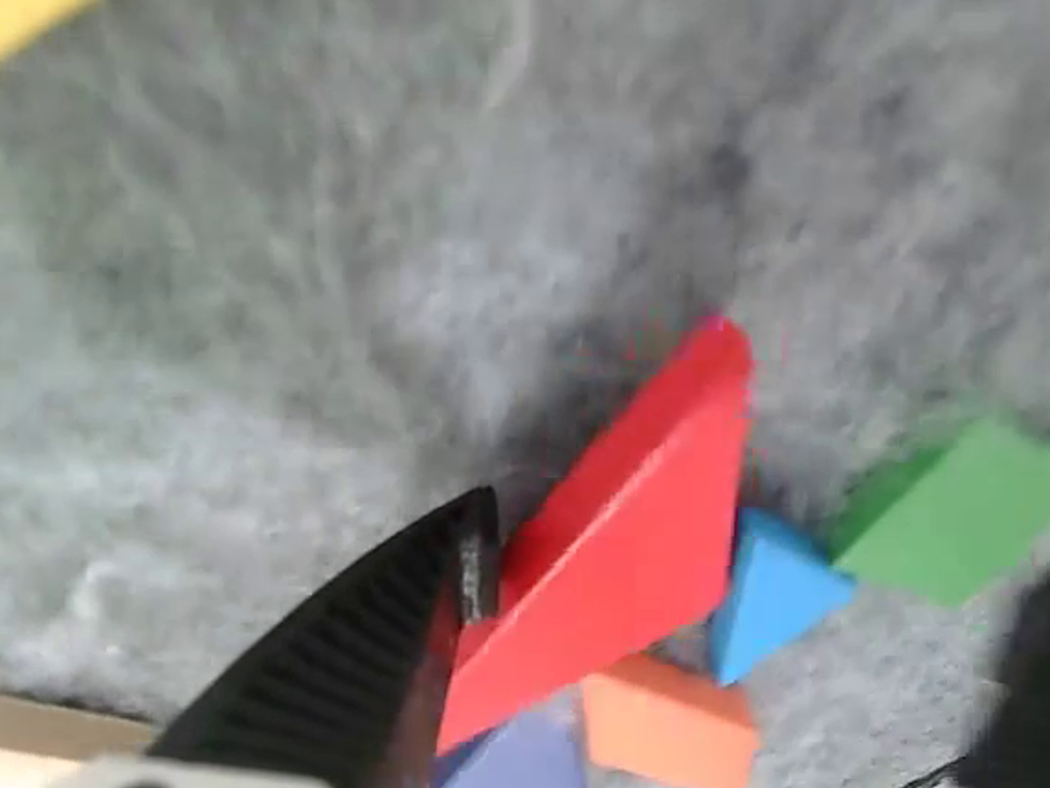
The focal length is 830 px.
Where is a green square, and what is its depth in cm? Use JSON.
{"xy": [937, 522], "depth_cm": 14.1}
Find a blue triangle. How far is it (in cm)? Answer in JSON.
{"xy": [786, 586], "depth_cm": 14.4}
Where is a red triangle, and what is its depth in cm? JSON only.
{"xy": [623, 559], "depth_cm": 12.0}
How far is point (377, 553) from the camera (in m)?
0.107
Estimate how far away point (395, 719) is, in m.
0.085
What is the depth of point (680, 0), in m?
0.087
